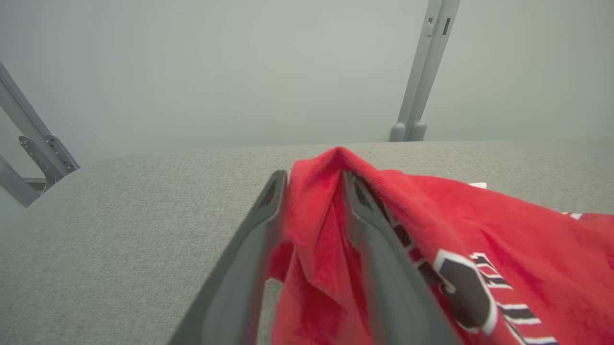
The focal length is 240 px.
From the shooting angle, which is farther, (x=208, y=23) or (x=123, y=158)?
(x=208, y=23)

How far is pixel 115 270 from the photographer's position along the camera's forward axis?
0.650 feet

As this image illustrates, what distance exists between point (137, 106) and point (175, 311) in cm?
58.4

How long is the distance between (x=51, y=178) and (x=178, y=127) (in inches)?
17.32

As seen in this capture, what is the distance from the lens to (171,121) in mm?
613

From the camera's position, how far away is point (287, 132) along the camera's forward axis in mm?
656

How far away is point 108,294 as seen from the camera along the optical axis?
0.599 feet

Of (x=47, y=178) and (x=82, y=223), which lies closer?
(x=82, y=223)

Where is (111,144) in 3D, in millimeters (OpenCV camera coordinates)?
(-549, -58, 644)

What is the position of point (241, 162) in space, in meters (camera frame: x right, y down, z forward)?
(-0.088, -0.004, 0.319)

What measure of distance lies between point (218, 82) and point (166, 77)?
0.390ft

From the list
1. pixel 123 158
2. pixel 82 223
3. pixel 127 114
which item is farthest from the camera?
pixel 127 114

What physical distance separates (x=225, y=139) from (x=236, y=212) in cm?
45.7

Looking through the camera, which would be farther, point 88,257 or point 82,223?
point 82,223

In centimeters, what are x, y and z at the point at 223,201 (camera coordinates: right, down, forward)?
(-9.2, 4.1, 25.8)

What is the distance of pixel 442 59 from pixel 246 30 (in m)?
0.47

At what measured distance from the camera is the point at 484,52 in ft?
1.81

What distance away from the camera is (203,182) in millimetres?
285

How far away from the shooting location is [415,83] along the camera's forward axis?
0.59 m

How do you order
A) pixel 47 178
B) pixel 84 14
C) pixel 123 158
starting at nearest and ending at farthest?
pixel 123 158 < pixel 84 14 < pixel 47 178

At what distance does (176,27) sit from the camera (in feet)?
1.58

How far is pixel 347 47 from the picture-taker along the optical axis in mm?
527

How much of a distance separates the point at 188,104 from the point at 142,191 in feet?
1.24
